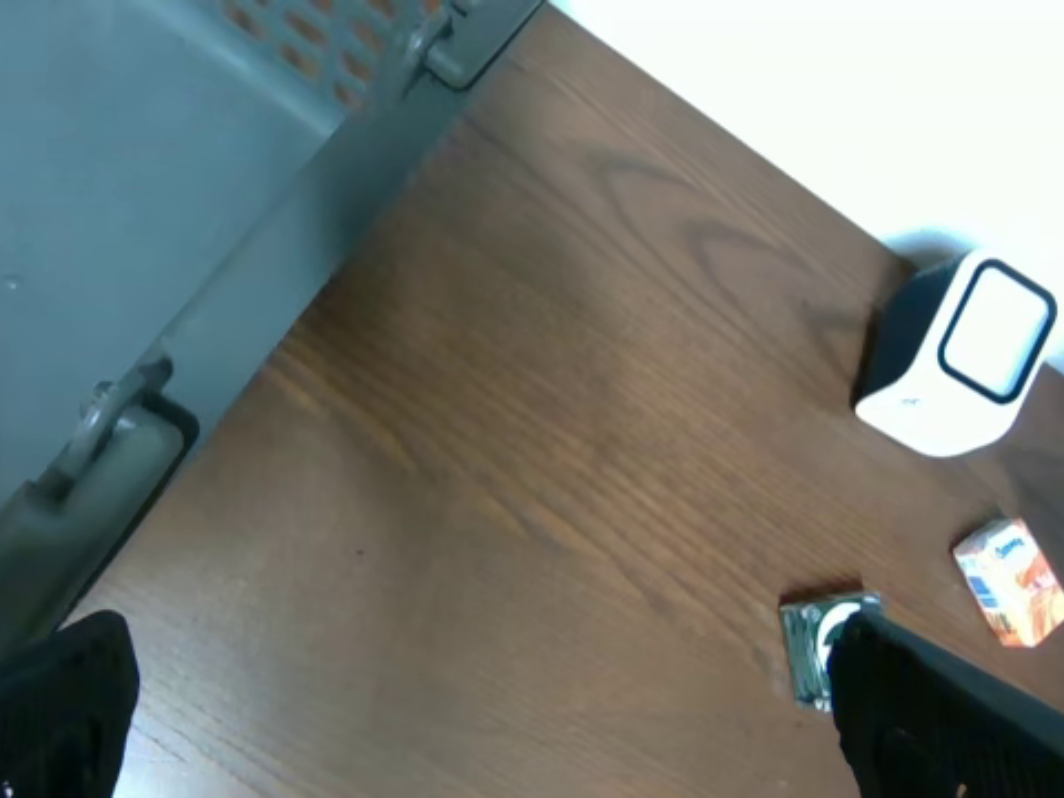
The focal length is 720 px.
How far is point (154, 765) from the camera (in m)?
0.34
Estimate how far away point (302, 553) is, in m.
0.38
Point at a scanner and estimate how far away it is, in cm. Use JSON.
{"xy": [960, 355], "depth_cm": 46.6}
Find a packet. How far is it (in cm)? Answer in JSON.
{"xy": [1009, 581], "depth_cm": 48.8}
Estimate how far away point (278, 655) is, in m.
0.36
